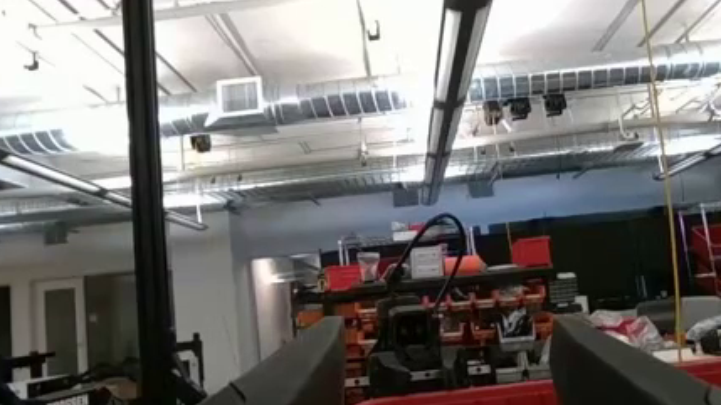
If you measured from the camera, would pixel (x=330, y=283) or pixel (x=594, y=79) be closer?
pixel (x=330, y=283)

Pixel (x=506, y=352) from pixel (x=378, y=32), distance in m? Just the number.
2.49

Which one is less deep in the scene, pixel (x=219, y=162) or pixel (x=639, y=71)?
pixel (x=639, y=71)

Looking at this photo, what's the depth of pixel (x=506, y=352) in m? Just the number.
2.22

depth of pixel (x=378, y=32)
Use m. Just the number.
3.87

